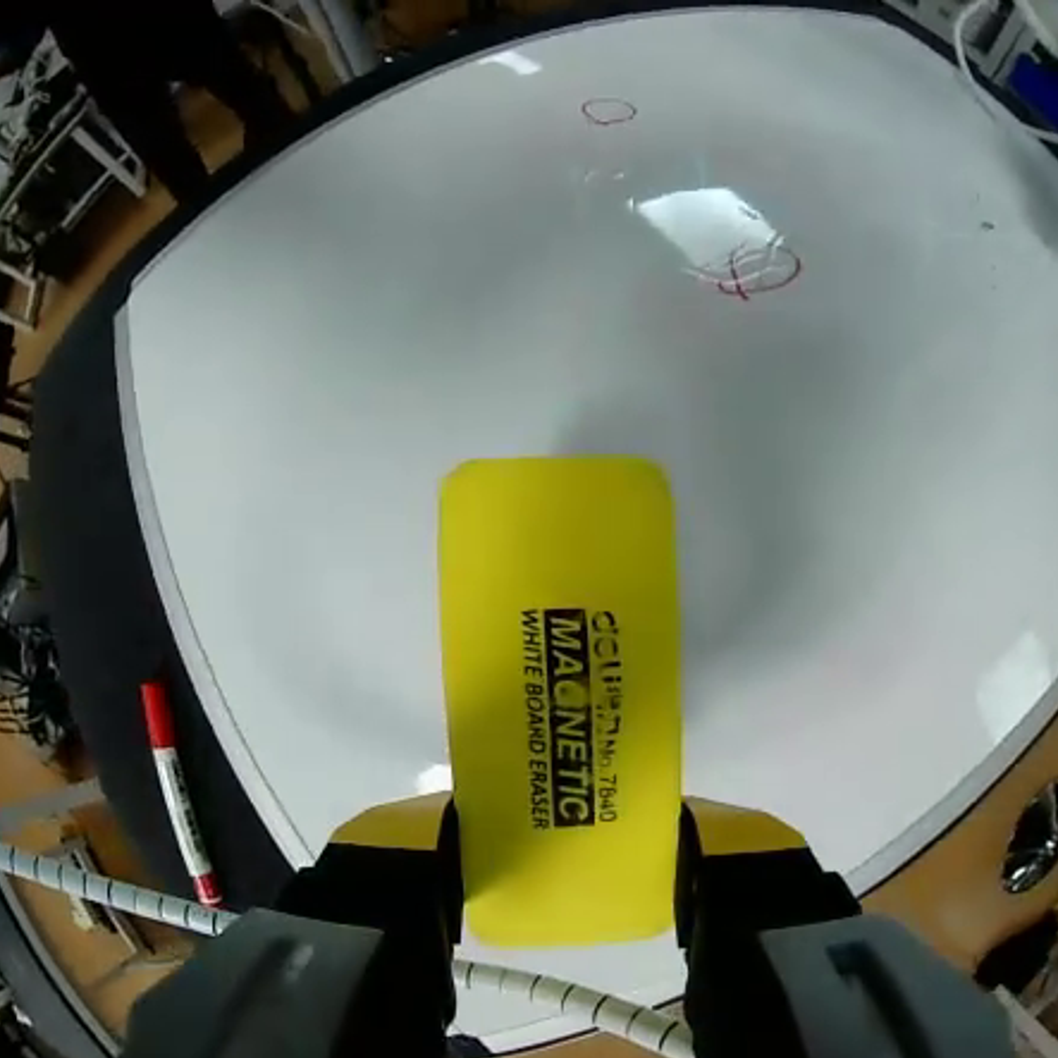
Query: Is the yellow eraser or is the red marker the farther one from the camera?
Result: The red marker.
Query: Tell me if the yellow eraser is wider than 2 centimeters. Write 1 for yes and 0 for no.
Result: 1
